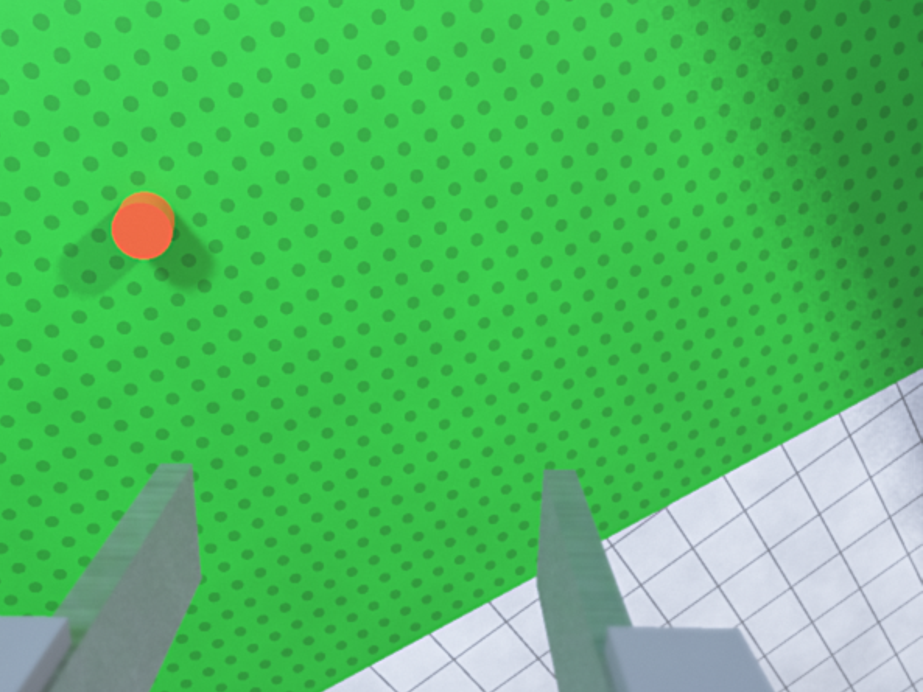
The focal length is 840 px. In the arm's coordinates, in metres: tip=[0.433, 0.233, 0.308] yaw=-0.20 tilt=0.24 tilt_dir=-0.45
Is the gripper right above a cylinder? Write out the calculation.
Cylinder: at (143, 226)
Spot straight below the gripper: (282, 244)
Offset right in the picture ≈ -0.052 m
Offset up in the picture ≈ 0.015 m
Picture right, in the arm's axes = (cos(yaw), sin(yaw)) = (cos(-0.20), sin(-0.20)) = (0.980, -0.199)
Picture up, in the arm's axes = (-sin(yaw), cos(yaw)) = (0.199, 0.980)
Move = offset right · picture right + offset up · picture up = -0.052 · (0.980, -0.199) + 0.015 · (0.199, 0.980) = (-0.048, 0.025) m
New position = tip + move = (0.433, 0.233) + (-0.048, 0.025) = (0.385, 0.258) m
Distance to move = √((-0.048)² + 0.025²) = 0.054 m
Lined up (within 0.02 m)? 0.054 ≥ 0.02, so no
